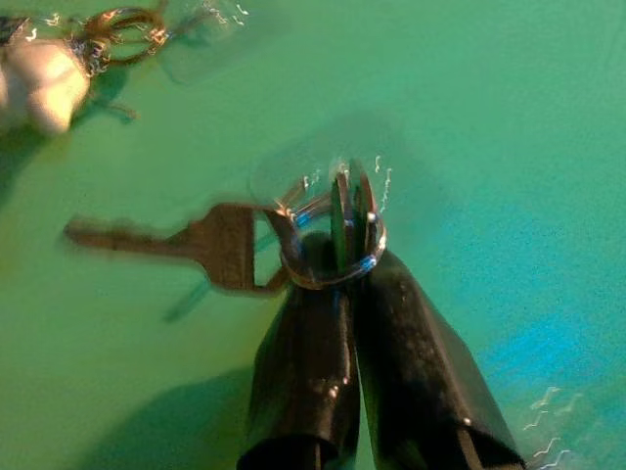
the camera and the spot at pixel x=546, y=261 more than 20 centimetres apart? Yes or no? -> no
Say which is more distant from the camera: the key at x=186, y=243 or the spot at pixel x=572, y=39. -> I think the spot at pixel x=572, y=39.
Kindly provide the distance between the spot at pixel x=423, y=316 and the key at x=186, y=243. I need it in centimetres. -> 6.1 centimetres
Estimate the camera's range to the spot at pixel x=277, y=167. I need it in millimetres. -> It's 147 millimetres away.
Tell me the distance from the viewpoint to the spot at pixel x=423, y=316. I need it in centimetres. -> Estimated at 6.7 centimetres.
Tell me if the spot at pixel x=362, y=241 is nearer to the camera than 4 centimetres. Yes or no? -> no
